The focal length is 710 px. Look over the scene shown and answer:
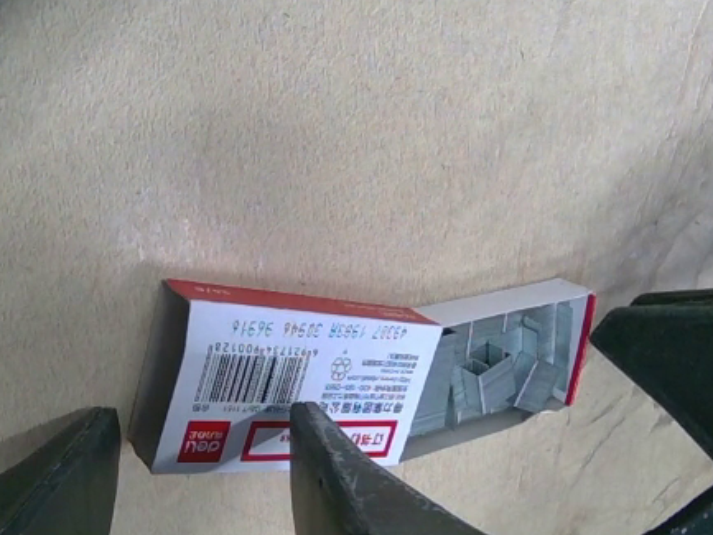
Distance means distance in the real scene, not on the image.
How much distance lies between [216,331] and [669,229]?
169 millimetres

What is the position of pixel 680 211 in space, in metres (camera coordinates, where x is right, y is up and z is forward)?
(0.102, 0.018, 0.246)

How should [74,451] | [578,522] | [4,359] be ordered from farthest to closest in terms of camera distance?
[578,522]
[4,359]
[74,451]

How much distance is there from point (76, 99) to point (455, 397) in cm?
11.8

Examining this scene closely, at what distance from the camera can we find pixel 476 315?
18.8cm

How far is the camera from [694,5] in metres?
0.22

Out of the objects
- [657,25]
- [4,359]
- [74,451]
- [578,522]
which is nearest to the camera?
[74,451]

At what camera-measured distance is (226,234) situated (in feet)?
0.49

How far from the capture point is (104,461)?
0.12m

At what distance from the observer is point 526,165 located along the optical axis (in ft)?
0.65

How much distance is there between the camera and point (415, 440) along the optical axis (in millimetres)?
182

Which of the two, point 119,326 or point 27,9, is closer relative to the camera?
point 27,9

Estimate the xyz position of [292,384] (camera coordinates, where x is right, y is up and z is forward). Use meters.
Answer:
(-0.014, -0.025, 0.150)

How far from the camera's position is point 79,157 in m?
0.12

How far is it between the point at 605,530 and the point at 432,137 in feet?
0.61

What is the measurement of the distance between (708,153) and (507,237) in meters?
0.09

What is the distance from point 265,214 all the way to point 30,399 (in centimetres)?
6.2

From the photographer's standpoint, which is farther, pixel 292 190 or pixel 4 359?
pixel 292 190

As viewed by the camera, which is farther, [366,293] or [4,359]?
[366,293]

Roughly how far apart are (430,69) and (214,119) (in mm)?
55

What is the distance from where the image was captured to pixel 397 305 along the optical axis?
184 mm

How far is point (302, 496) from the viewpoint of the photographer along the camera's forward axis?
0.12m

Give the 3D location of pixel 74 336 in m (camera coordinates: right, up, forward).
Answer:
(-0.056, -0.014, 0.134)
